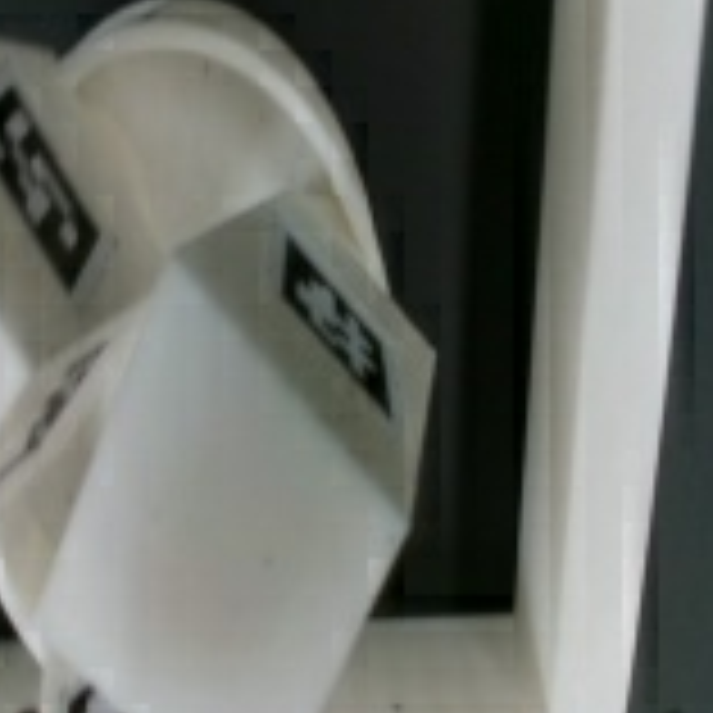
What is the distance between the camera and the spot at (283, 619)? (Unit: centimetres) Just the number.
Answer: 9.2
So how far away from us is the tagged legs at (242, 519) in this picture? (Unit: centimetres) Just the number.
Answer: 8.9
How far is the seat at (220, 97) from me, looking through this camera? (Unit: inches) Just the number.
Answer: 6.6
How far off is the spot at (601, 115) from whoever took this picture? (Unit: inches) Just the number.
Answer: 6.1
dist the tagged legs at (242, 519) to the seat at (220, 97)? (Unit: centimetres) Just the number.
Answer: 9.2
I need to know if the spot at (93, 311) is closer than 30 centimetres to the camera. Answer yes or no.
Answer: yes
